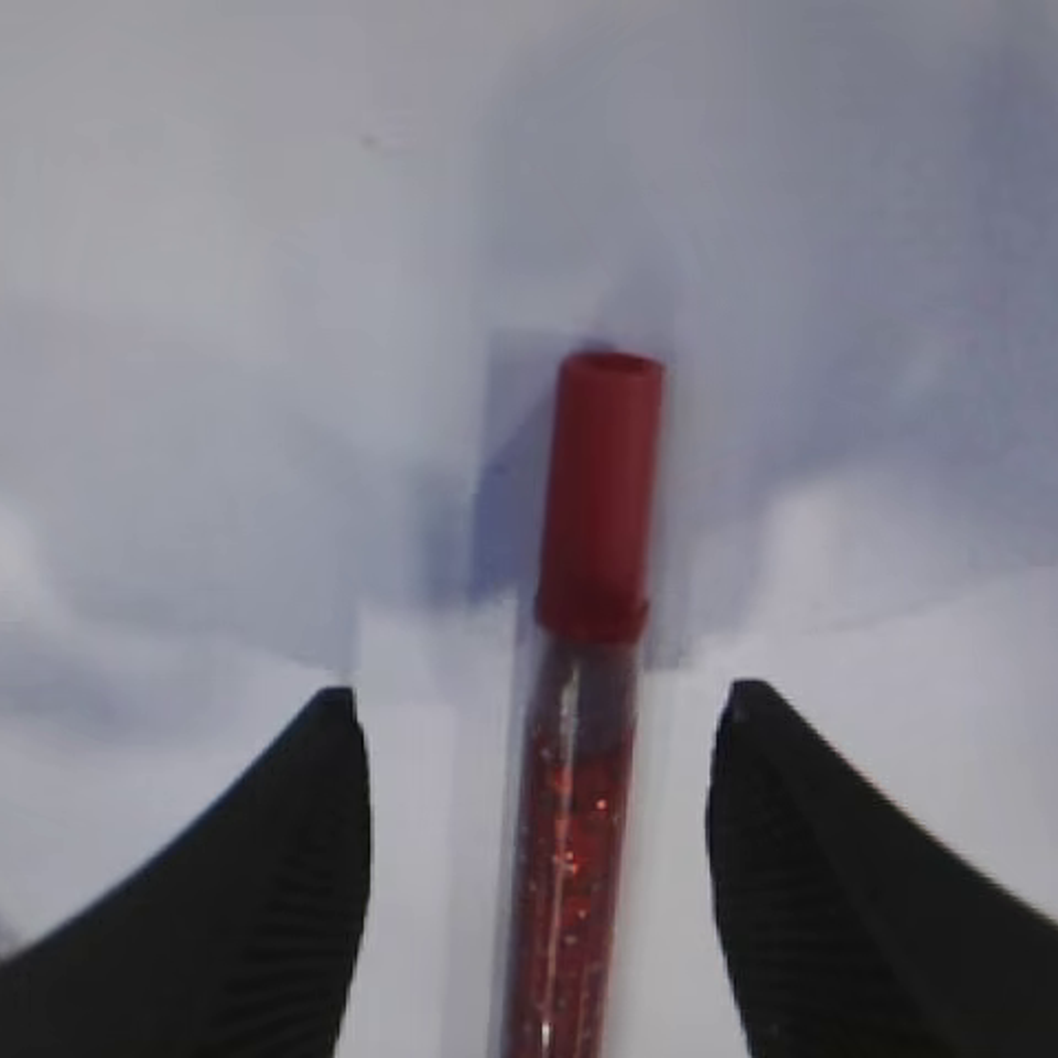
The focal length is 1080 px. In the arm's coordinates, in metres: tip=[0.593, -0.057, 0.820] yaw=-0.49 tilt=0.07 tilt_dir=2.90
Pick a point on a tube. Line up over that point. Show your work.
Tube: pixel (574, 858)
Going straight down, the gripper lands at: (537, 642)
Error right in the picture ≈ 0.005 m
Error up in the picture ≈ -0.028 m
Picture right, in the arm's axes = (cos(yaw), sin(yaw)) = (cos(-0.49), sin(-0.49)) = (0.882, -0.471)
Picture up, in the arm's axes = (-sin(yaw), cos(yaw)) = (0.471, 0.882)
Move = error right × picture right + error up × picture up = 0.005 × (0.882, -0.471) + (-0.028) × (0.471, 0.882) = (-0.009, -0.027) m
Target = tip + move = (0.593, -0.057) + (-0.009, -0.027) = (0.584, -0.084) m
Distance to move = √((-0.009)² + (-0.027)²) = 0.028 m
Already lined up (within 0.02 m)? 0.028 ≥ 0.02, so no
